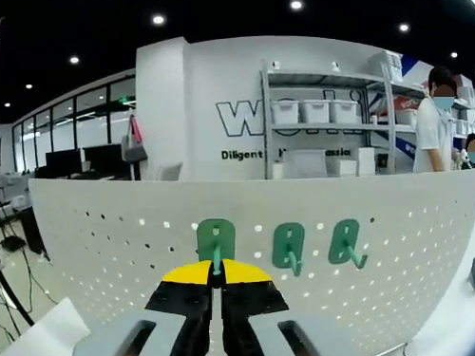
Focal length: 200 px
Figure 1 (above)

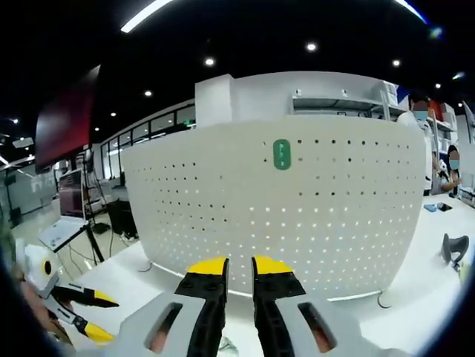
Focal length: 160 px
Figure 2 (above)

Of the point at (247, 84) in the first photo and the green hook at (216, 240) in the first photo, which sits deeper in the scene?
the point at (247, 84) in the first photo
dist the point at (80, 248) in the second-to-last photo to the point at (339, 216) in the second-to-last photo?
0.29 m
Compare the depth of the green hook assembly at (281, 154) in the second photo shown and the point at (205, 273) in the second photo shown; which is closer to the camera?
the point at (205, 273) in the second photo shown
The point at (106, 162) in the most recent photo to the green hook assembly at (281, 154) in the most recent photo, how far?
7.05 m
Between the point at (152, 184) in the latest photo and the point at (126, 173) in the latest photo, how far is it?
0.13 m
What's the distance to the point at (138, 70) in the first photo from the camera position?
2.18 m
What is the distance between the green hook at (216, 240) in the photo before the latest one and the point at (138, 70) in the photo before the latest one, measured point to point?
2.83 m
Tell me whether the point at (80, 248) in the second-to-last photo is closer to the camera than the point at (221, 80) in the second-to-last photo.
yes
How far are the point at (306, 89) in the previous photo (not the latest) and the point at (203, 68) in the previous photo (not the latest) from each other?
1.41 m
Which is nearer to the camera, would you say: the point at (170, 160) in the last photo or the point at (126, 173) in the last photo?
the point at (170, 160) in the last photo
